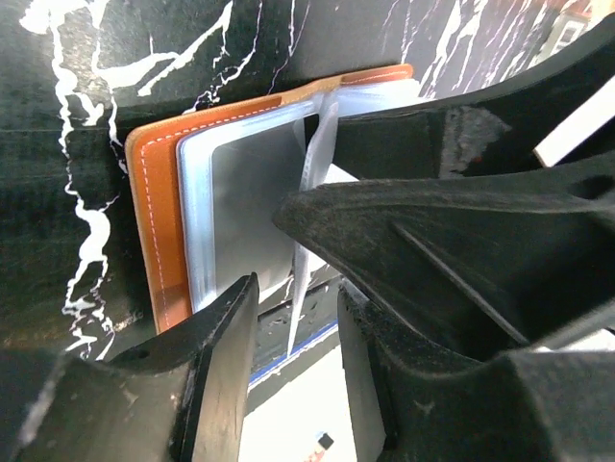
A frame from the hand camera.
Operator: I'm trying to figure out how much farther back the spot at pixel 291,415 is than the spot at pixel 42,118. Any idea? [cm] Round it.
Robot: Looks like 35cm.
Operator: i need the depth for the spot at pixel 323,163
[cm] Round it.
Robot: Maybe 15cm.
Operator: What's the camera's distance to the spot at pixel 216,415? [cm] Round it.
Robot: The spot at pixel 216,415 sits about 8cm away.
